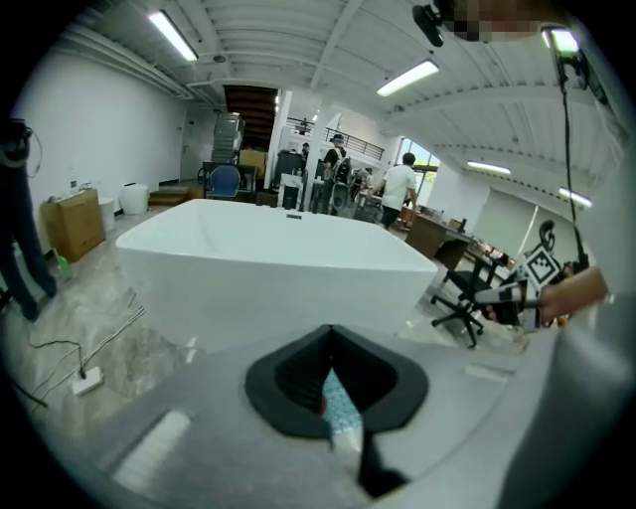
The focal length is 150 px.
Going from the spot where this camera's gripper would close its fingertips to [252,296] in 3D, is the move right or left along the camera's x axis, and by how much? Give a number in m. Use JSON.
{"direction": "left", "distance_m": 0.248}

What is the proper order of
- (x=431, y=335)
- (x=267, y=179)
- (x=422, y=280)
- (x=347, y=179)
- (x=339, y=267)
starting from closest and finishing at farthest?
(x=339, y=267) → (x=422, y=280) → (x=431, y=335) → (x=347, y=179) → (x=267, y=179)

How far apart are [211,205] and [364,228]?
114.2 centimetres

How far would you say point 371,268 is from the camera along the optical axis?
530 mm

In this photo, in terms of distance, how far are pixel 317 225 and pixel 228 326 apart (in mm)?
834

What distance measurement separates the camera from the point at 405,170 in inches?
73.11

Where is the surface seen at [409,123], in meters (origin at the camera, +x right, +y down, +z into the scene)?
(2.139, -3.268, 2.757)

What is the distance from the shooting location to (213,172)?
5.931 ft

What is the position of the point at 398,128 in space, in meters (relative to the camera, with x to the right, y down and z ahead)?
(1.913, -3.224, 2.967)

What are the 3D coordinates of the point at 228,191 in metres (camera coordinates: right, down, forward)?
(-1.437, -0.937, 1.931)

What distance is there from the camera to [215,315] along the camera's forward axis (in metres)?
0.472

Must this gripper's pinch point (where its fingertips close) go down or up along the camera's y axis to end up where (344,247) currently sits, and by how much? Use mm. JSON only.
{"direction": "up", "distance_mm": 110}

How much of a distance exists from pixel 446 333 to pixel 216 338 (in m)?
1.655

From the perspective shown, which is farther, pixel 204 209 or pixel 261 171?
pixel 261 171

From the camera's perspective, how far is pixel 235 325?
518 millimetres

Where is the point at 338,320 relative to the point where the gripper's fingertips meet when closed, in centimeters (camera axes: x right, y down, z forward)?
(5.5, 24.5, 53.0)

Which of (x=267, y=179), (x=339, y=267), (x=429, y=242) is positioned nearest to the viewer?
(x=339, y=267)

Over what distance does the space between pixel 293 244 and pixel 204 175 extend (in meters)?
2.605

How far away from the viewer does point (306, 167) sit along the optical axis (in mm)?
2973

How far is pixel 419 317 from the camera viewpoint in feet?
3.764

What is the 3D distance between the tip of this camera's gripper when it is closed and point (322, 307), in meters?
0.485

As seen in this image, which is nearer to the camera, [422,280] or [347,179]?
[422,280]

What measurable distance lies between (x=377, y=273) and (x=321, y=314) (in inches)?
10.87

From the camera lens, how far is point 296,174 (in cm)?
287.2

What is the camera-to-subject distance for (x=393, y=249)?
0.998 metres

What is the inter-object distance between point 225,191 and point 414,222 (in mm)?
2656

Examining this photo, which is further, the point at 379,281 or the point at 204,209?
the point at 204,209
